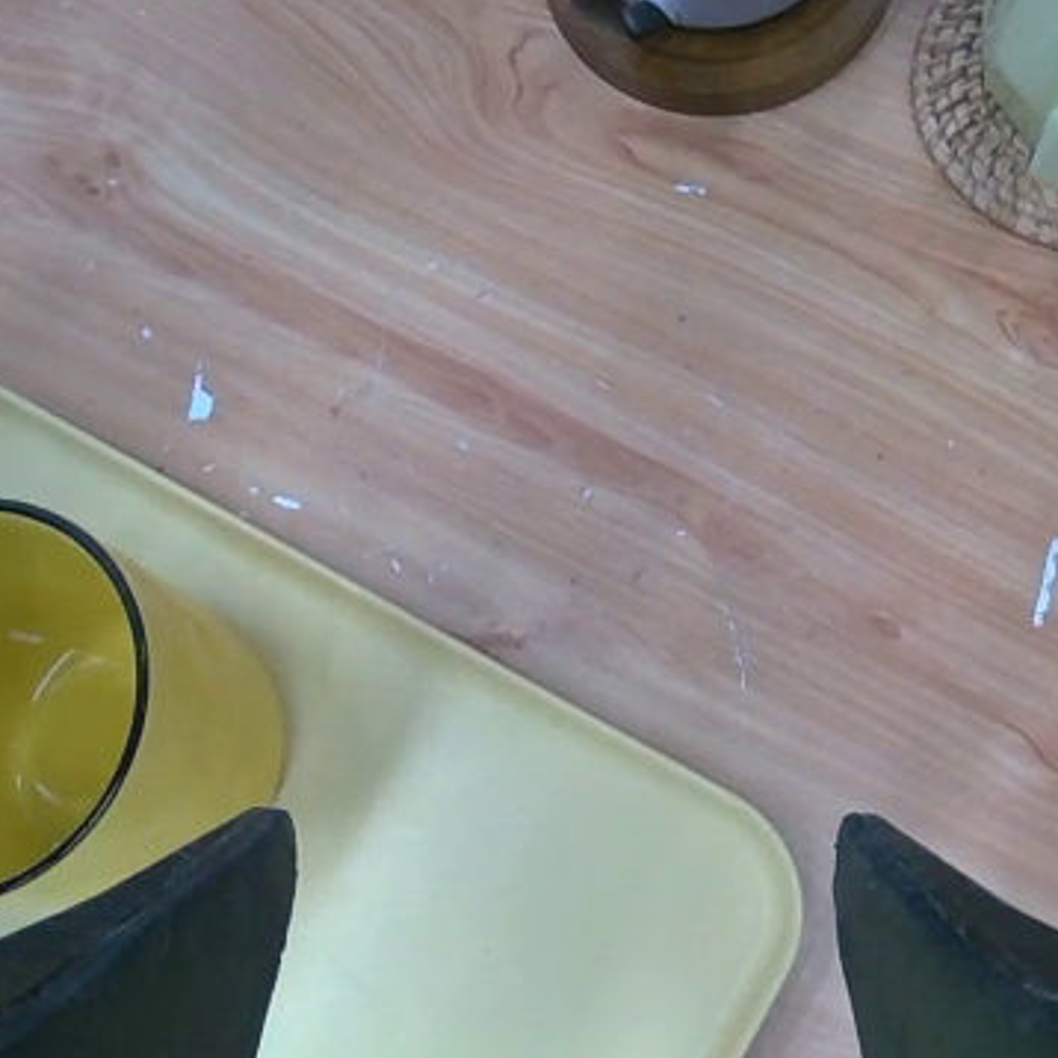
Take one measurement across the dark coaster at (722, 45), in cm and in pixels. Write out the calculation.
Physical size ~ 8.5 cm
Opposite edges: (574, 53), (858, 53)
Size in the image = 858 - 574 = 284 px
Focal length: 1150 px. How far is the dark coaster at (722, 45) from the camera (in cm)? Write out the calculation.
Depth = focal length * physical size / size in the image = 1150 * 8.5 / 284 = 34.4 cm
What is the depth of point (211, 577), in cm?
33.3
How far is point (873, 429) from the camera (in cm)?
33.1
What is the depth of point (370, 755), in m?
0.324
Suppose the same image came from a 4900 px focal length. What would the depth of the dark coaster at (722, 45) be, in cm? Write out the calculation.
Depth = focal length * physical size / size in the image = 4900 * 8.5 / 284 = 146.7 cm
